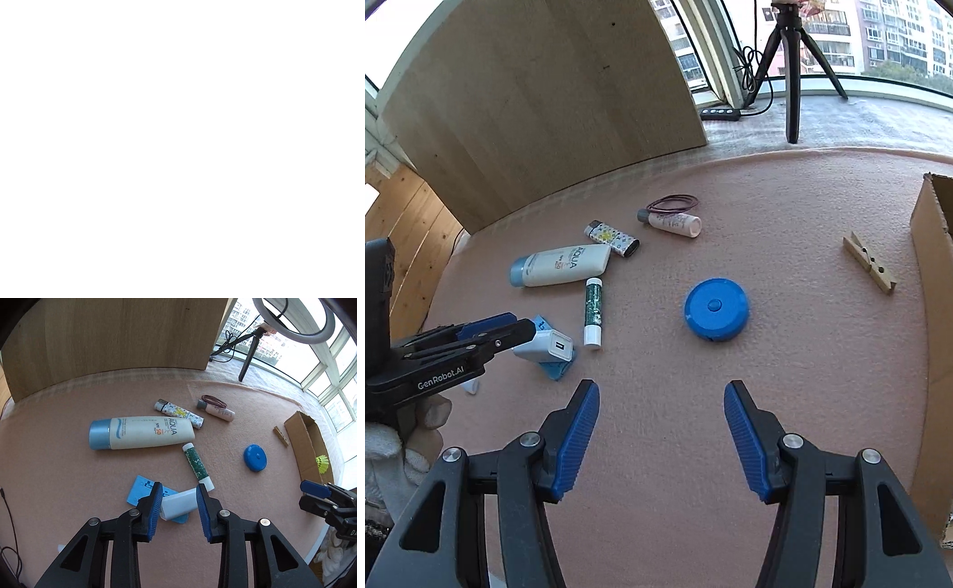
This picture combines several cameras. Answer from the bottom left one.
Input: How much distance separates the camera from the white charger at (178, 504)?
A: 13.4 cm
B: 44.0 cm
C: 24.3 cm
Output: A
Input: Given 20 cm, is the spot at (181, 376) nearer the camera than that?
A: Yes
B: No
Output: B
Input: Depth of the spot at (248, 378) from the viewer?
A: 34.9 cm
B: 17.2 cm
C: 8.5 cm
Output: A
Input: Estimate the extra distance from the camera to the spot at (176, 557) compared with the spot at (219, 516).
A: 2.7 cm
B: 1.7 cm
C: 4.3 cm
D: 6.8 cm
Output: D
